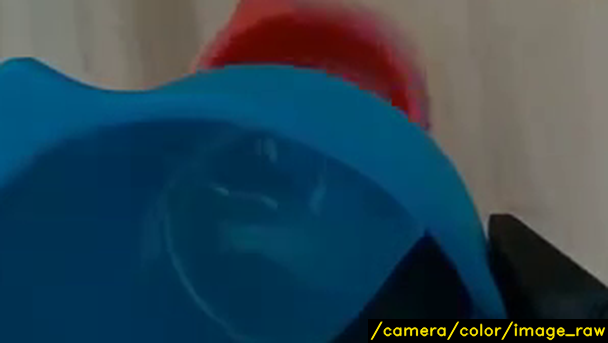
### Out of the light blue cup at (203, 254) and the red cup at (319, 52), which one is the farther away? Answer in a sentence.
Between the red cup at (319, 52) and the light blue cup at (203, 254), the one that lies farther from the camera is the red cup.

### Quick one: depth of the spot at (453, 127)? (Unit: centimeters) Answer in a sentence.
The camera depth at the spot at (453, 127) is 26.4cm.

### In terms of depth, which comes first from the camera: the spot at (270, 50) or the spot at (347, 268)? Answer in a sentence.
Between the spot at (270, 50) and the spot at (347, 268), the lens is nearest to the spot at (347, 268).

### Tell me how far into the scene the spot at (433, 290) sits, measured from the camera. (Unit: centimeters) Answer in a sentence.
From the viewpoint of this photo, the spot at (433, 290) is 7.6cm away.

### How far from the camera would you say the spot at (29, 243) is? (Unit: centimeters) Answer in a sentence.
The spot at (29, 243) appears at a camera distance of 11.1cm.

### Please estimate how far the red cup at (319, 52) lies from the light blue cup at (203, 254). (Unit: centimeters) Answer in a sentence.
The direct distance between the red cup at (319, 52) and the light blue cup at (203, 254) works out to 12.1cm.

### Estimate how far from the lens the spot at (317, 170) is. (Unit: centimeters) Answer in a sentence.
The spot at (317, 170) is at a depth of 12.9cm.

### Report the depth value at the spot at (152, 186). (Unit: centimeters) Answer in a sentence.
Seen from the camera, the spot at (152, 186) lies at a depth of 12.9cm.

